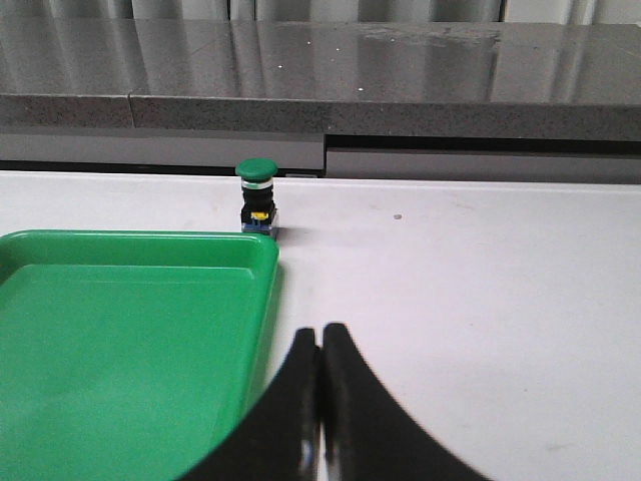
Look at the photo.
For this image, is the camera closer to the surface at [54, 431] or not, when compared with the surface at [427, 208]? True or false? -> true
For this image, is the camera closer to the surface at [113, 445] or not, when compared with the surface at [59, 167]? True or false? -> true
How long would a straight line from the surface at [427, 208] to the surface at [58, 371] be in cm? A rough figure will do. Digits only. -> 37
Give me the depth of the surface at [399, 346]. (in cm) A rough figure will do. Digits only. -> 35
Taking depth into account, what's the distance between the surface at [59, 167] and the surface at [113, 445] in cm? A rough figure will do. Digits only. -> 45
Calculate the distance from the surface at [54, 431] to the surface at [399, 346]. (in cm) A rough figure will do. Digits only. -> 23
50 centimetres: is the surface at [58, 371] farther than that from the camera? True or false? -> false
